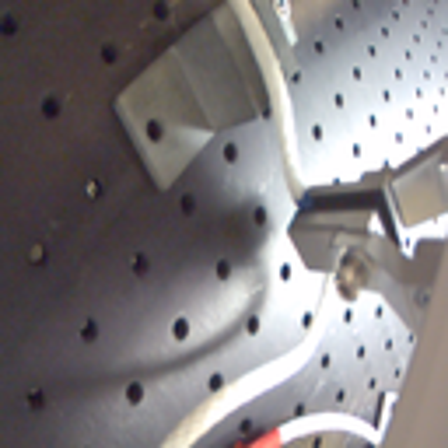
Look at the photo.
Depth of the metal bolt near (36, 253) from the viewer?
0.115 m
